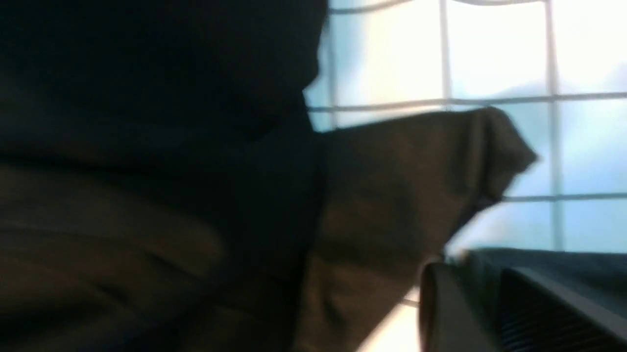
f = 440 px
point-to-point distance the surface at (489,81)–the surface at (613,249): 7.8 centimetres
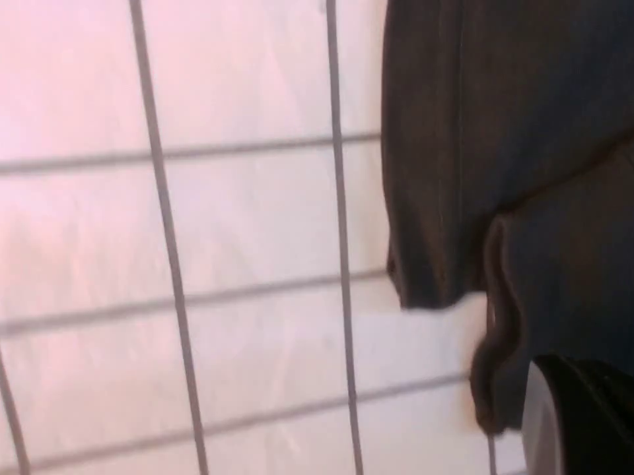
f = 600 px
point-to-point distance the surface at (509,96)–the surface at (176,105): 9.5 centimetres
